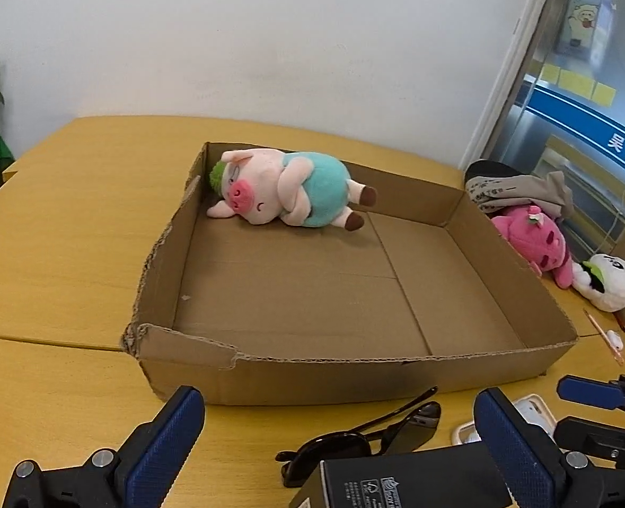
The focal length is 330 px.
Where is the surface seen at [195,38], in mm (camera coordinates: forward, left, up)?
(713, 327, 597)

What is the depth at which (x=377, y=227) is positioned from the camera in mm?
507

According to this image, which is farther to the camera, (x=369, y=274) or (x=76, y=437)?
(x=369, y=274)

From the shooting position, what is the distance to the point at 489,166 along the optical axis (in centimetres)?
87.8

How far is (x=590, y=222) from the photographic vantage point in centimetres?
69.4

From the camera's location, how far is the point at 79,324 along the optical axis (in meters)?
0.244

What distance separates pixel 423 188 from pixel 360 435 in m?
0.442

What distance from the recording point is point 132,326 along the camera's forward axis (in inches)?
6.98

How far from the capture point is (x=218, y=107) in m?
0.854

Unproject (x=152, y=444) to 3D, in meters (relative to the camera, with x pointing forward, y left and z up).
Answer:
(0.069, 0.045, -0.049)

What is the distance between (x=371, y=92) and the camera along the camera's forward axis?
0.902 meters

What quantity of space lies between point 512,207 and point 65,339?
2.797ft

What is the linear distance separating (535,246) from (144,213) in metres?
0.678

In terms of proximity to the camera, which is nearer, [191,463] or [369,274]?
[191,463]

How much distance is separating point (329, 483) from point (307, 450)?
7.1 centimetres

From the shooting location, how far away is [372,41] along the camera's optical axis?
31.45 inches

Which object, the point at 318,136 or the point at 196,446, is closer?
the point at 196,446

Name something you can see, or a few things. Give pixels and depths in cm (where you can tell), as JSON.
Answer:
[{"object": "black sunglasses", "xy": [366, 440]}, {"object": "shallow brown cardboard tray", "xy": [350, 379], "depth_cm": 21.0}, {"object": "long black rectangular box", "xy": [397, 496], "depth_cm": 10.8}, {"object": "yellow wooden table", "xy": [42, 257]}]
